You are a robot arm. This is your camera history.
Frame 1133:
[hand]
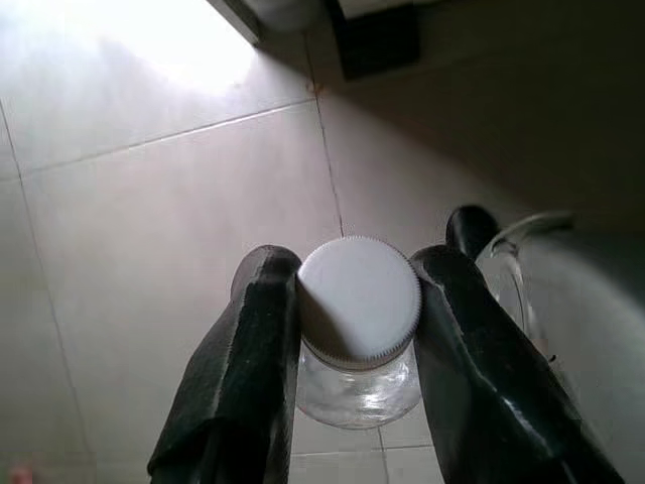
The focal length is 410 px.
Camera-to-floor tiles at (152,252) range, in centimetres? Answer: 70.8cm
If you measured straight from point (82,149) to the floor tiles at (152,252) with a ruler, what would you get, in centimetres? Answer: 21.5cm
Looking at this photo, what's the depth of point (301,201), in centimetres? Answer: 64.8cm
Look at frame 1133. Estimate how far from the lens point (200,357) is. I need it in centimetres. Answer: 6.4cm
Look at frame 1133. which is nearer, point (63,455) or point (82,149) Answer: Point (82,149)
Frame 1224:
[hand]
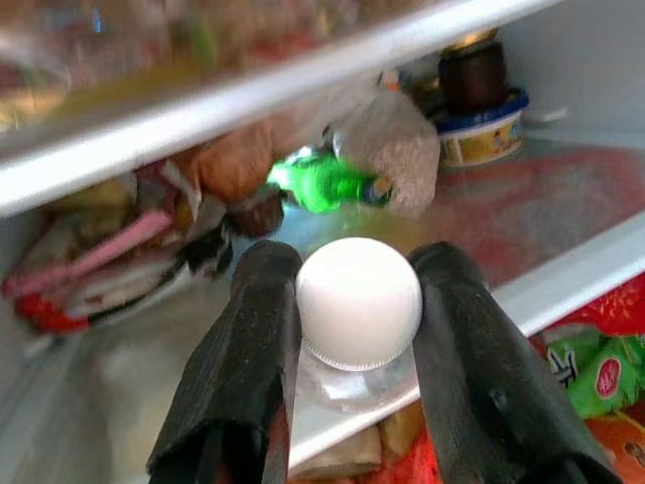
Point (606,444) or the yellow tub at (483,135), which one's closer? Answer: Point (606,444)
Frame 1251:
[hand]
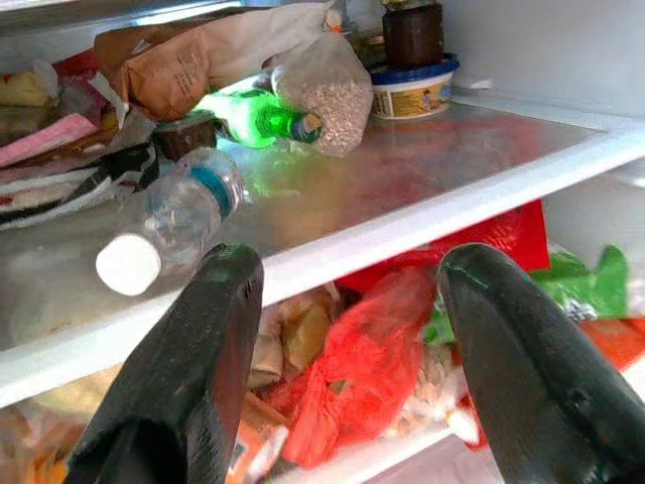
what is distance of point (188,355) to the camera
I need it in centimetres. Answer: 6.1cm
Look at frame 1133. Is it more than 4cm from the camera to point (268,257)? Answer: Yep
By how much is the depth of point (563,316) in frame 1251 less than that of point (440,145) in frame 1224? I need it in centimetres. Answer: 34.2cm
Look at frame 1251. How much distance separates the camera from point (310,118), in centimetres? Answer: 39.3cm
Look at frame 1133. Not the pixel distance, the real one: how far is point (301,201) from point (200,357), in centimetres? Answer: 59.0cm
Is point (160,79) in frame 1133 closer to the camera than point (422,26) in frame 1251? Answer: Nope
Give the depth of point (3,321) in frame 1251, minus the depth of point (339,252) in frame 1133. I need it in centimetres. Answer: 20.1cm
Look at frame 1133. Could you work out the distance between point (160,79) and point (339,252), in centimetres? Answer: 68.8cm
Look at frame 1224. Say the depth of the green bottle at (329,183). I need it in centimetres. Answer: 43.2cm
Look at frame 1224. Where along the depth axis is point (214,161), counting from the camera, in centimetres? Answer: 37.1cm
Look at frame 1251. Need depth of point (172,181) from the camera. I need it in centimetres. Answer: 25.7cm
